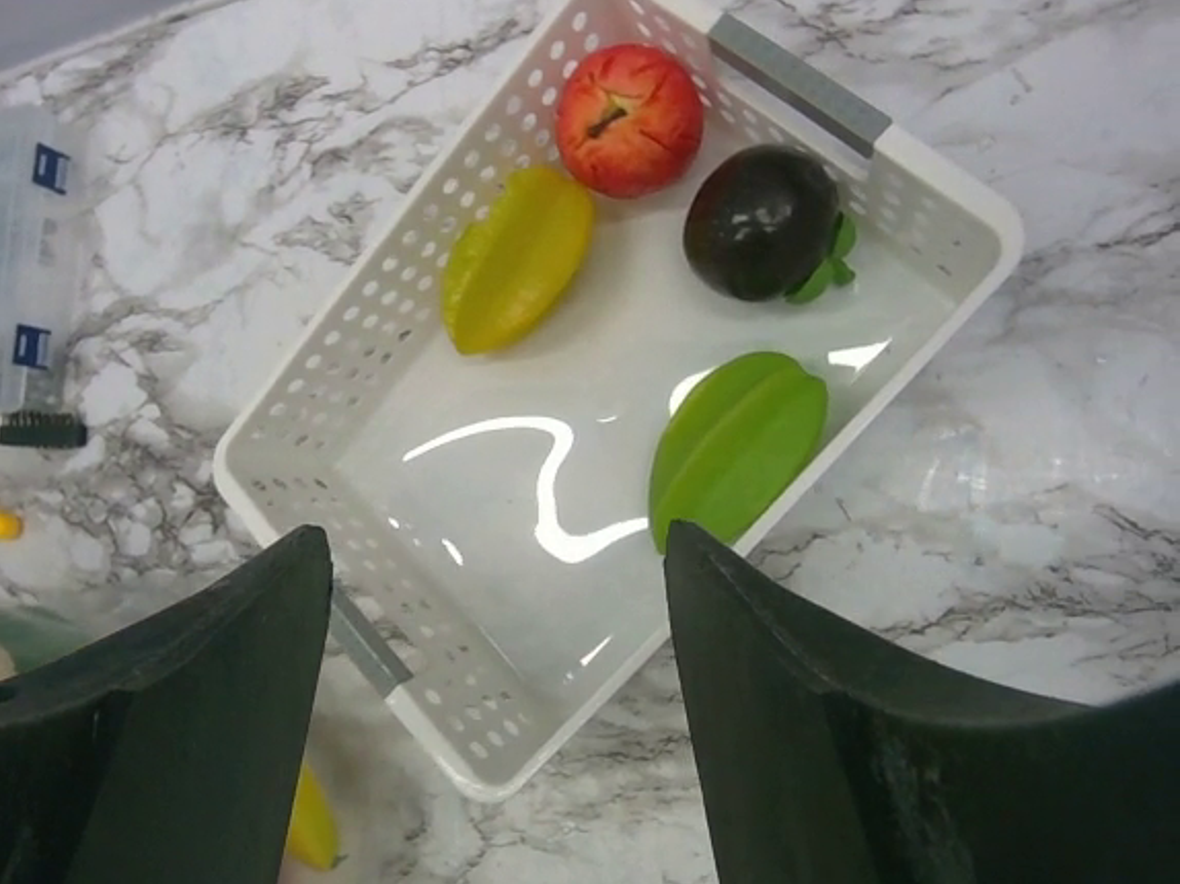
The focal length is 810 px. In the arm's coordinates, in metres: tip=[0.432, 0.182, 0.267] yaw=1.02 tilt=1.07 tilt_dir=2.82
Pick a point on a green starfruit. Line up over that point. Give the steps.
Green starfruit: at (736, 447)
Going straight down, the gripper lands at: (715, 552)
Offset right in the picture ≈ 0.019 m
Offset up in the picture ≈ 0.041 m
Picture right, in the arm's axes = (cos(yaw), sin(yaw)) = (cos(1.02), sin(1.02)) = (0.523, 0.852)
Picture up, in the arm's axes = (-sin(yaw), cos(yaw)) = (-0.852, 0.523)
Move = offset right × picture right + offset up × picture up = 0.019 × (0.523, 0.852) + 0.041 × (-0.852, 0.523) = (-0.025, 0.038) m
Target = tip + move = (0.432, 0.182) + (-0.025, 0.038) = (0.407, 0.220) m
Length of the move = √((-0.025)² + 0.038²) = 0.045 m
Lined up before the move (within 0.02 m)? 0.045 ≥ 0.02, so no
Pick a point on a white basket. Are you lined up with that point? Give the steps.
White basket: at (482, 741)
Going straight down, the gripper lands at: (715, 552)
Offset right in the picture ≈ -0.091 m
Offset up in the picture ≈ -0.079 m
Picture right, in the arm's axes = (cos(yaw), sin(yaw)) = (cos(1.02), sin(1.02)) = (0.523, 0.852)
Picture up, in the arm's axes = (-sin(yaw), cos(yaw)) = (-0.852, 0.523)
Move = offset right × picture right + offset up × picture up = -0.091 × (0.523, 0.852) + (-0.079) × (-0.852, 0.523) = (0.020, -0.119) m
Target = tip + move = (0.432, 0.182) + (0.020, -0.119) = (0.452, 0.063) m
Length of the move = √(0.020² + (-0.119)²) = 0.121 m
Lined up (within 0.02 m)? 0.121 ≥ 0.02, so no
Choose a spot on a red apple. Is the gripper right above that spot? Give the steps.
Red apple: at (630, 118)
Going straight down, the gripper lands at: (715, 552)
Offset right in the picture ≈ -0.015 m
Offset up in the picture ≈ 0.181 m
Picture right, in the arm's axes = (cos(yaw), sin(yaw)) = (cos(1.02), sin(1.02)) = (0.523, 0.852)
Picture up, in the arm's axes = (-sin(yaw), cos(yaw)) = (-0.852, 0.523)
Move = offset right × picture right + offset up × picture up = -0.015 × (0.523, 0.852) + 0.181 × (-0.852, 0.523) = (-0.162, 0.082) m
Target = tip + move = (0.432, 0.182) + (-0.162, 0.082) = (0.270, 0.264) m
Length of the move = √((-0.162)² + 0.082²) = 0.182 m
Lined up (within 0.02 m)? 0.182 ≥ 0.02, so no
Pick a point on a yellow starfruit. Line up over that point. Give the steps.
Yellow starfruit: at (517, 260)
Going straight down, the gripper lands at: (715, 552)
Offset right in the picture ≈ -0.077 m
Offset up in the picture ≈ 0.136 m
Picture right, in the arm's axes = (cos(yaw), sin(yaw)) = (cos(1.02), sin(1.02)) = (0.523, 0.852)
Picture up, in the arm's axes = (-sin(yaw), cos(yaw)) = (-0.852, 0.523)
Move = offset right × picture right + offset up × picture up = -0.077 × (0.523, 0.852) + 0.136 × (-0.852, 0.523) = (-0.156, 0.006) m
Target = tip + move = (0.432, 0.182) + (-0.156, 0.006) = (0.276, 0.188) m
Length of the move = √((-0.156)² + 0.006²) = 0.156 m
Lined up before the move (within 0.02 m)? 0.156 ≥ 0.02, so no
